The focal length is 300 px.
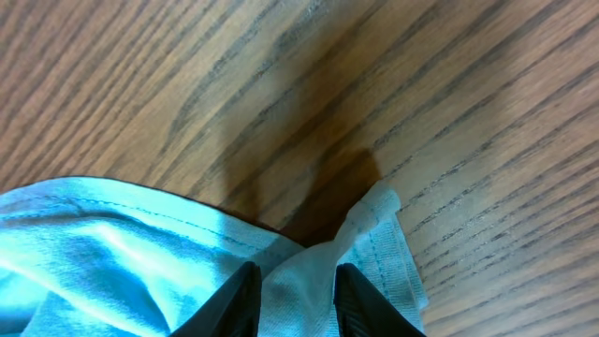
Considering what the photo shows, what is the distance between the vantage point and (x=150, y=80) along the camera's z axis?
9.6 cm

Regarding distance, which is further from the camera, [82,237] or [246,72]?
[82,237]

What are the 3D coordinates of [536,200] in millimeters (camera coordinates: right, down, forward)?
(76, 11, 96)

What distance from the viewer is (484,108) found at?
3.45 inches

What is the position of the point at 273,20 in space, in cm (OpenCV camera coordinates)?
(-0.7, -4.2, 8.6)

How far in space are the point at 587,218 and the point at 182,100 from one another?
0.135 m

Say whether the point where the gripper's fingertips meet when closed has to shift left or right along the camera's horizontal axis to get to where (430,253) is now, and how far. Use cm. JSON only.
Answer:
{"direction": "right", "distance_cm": 4.7}

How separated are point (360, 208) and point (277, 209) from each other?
0.095 feet

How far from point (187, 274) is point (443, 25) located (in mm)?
118

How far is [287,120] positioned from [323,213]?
3.5 centimetres

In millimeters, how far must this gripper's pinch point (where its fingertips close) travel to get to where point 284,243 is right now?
17

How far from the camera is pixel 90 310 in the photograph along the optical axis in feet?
0.381

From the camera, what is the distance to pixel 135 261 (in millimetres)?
116

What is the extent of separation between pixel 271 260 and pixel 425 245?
0.055 metres

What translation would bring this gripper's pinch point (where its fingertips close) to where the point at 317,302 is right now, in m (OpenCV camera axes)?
(0.007, 0.010, 0.006)

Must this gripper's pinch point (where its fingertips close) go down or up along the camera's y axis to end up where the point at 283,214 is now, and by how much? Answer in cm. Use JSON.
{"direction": "up", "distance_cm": 1.8}

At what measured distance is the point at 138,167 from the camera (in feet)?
0.354

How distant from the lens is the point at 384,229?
0.337 feet

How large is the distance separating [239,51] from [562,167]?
0.103 meters

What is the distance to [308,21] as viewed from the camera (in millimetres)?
85

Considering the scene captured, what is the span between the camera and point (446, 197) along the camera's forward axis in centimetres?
9.9

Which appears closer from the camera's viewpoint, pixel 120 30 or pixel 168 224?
pixel 120 30

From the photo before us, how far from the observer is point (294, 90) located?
9.2 centimetres

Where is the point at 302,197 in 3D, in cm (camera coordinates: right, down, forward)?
(0.2, 1.1, 10.5)
